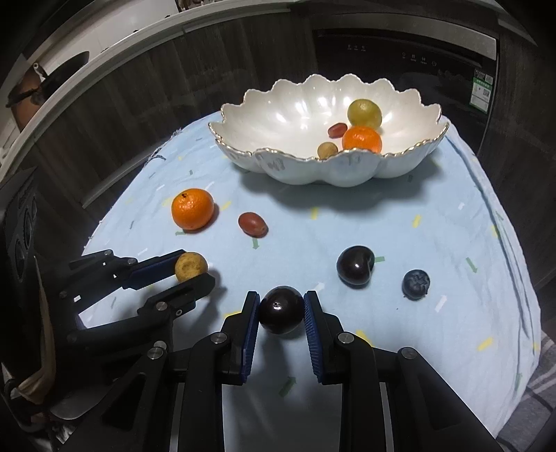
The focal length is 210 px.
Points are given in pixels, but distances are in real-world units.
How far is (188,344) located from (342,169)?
17.4 centimetres

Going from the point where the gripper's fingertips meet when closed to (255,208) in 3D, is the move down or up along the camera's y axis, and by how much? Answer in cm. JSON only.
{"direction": "up", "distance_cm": 6.8}

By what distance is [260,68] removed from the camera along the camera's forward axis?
53.9cm

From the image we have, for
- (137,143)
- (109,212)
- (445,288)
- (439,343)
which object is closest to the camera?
(439,343)

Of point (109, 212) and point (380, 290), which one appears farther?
point (109, 212)

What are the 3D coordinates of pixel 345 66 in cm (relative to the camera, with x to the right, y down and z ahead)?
(19.7, -52.9, 47.1)

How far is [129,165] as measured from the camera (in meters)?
0.55

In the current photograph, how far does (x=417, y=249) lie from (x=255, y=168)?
164 mm

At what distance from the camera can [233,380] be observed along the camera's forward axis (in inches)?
2.49

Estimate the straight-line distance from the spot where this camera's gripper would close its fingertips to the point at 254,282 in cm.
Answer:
3.9

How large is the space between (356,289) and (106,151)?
0.76 meters

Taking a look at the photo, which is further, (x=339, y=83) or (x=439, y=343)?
(x=339, y=83)

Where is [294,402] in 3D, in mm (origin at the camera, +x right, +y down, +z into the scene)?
(9, 100, 103)

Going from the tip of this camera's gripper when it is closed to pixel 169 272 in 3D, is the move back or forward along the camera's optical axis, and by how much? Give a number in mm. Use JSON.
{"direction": "forward", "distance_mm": 20}

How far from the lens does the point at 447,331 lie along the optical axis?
0.339 ft

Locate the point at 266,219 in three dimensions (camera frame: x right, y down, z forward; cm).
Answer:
(-1.3, -1.9, 19.9)

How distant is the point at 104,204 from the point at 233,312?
763 mm

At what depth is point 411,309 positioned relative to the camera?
0.12 meters

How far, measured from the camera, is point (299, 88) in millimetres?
299

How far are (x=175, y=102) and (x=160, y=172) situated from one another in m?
0.39

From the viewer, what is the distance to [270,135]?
0.29 m

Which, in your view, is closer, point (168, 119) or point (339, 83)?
point (339, 83)

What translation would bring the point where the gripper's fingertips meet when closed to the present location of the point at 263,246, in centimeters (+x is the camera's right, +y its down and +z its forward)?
(-1.6, -3.0, 5.2)

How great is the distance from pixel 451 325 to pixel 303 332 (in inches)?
4.23

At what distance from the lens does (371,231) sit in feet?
0.55

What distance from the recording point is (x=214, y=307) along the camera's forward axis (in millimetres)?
154

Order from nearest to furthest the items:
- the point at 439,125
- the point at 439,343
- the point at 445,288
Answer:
the point at 439,343 → the point at 445,288 → the point at 439,125
